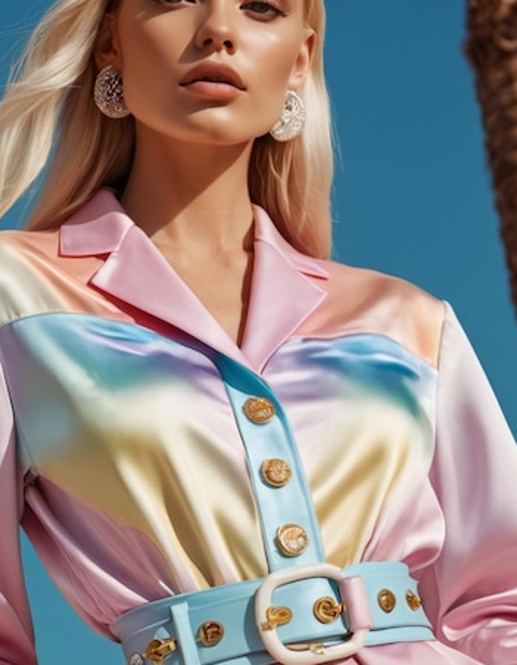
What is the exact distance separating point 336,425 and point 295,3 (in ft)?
2.53

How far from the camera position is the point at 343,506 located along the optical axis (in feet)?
9.10

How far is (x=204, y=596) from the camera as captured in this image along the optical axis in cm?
262

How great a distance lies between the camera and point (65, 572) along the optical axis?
2839 mm

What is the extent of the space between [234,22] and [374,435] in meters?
0.72

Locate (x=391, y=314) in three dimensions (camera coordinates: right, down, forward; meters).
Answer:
(0.23, -0.03, 3.13)

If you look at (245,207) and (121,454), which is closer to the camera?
(121,454)

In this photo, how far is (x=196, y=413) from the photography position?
2.75 m

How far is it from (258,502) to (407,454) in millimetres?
311

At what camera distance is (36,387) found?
278cm

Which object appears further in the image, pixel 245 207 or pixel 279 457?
pixel 245 207

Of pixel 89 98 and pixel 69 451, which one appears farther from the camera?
pixel 89 98

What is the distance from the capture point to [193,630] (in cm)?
260

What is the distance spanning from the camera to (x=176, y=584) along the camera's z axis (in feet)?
8.70

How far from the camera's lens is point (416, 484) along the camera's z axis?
9.47 ft

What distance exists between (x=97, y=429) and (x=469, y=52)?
19.8ft

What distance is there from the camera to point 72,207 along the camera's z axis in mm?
3194

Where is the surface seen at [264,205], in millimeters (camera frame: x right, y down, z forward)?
(11, -234, 3386)

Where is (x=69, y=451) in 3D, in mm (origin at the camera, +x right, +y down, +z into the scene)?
(-280, 177, 2721)

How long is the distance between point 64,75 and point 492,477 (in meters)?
1.01

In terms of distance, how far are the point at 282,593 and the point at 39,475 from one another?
1.45 ft
